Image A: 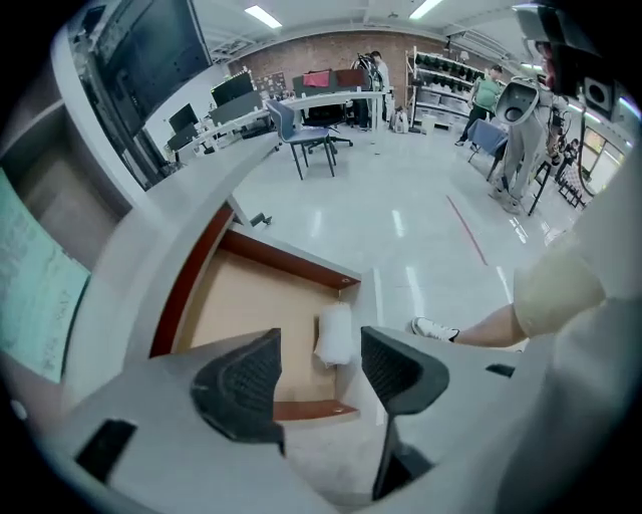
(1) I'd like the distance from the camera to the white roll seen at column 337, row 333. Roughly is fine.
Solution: 20 cm or so.
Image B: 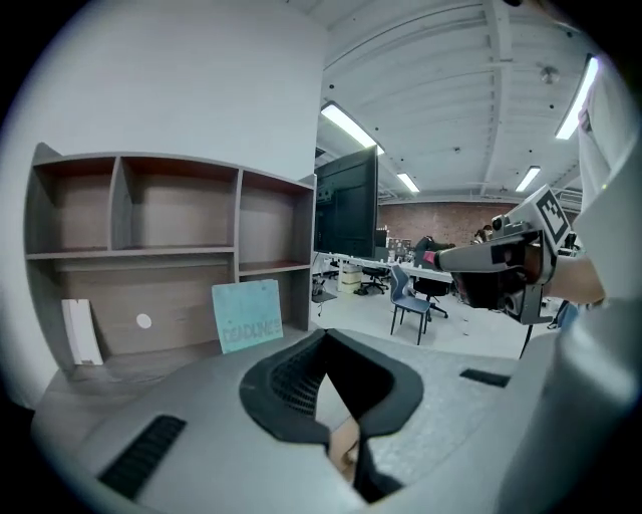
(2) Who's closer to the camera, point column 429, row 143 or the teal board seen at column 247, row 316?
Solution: the teal board seen at column 247, row 316
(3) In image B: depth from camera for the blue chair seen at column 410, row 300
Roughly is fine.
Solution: I'd estimate 167 cm.
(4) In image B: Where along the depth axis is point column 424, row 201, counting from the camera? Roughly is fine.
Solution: Somewhere near 426 cm.
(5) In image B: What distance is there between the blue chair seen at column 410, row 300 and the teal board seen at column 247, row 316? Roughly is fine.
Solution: Approximately 188 cm.
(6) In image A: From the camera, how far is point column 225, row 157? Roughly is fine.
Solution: I'd say 13 cm.
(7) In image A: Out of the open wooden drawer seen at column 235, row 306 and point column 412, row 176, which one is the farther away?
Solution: Point column 412, row 176, it's more distant.
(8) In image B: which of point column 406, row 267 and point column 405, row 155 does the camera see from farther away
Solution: Point column 405, row 155, I'd say.
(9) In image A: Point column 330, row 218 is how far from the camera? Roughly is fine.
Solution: Depth: 115 cm.
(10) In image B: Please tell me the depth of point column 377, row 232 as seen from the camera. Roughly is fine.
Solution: Maybe 253 cm.
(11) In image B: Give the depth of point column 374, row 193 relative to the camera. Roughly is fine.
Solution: Approximately 84 cm.
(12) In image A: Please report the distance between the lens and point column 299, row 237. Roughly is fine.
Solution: Somewhere near 110 cm.
